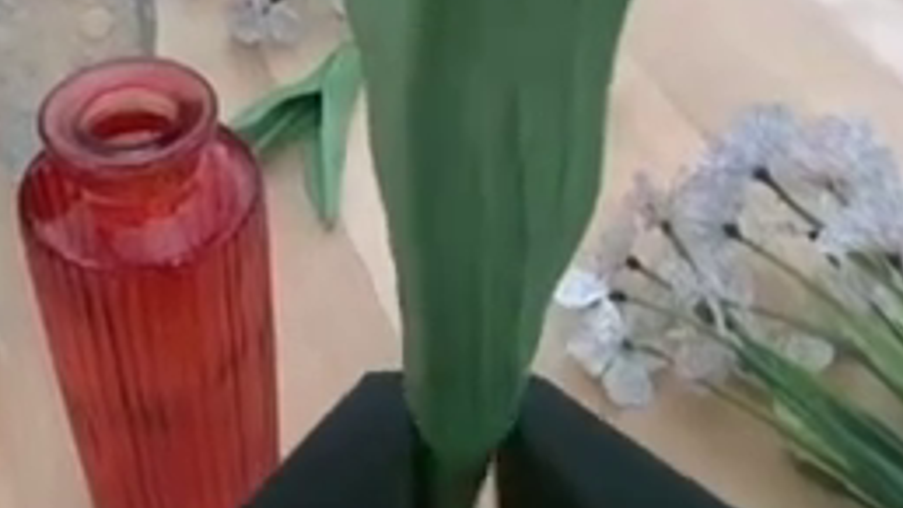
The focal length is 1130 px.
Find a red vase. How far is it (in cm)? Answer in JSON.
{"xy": [141, 187], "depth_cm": 22.0}
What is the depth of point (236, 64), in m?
0.44
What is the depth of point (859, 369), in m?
0.32
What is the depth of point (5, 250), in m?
0.37
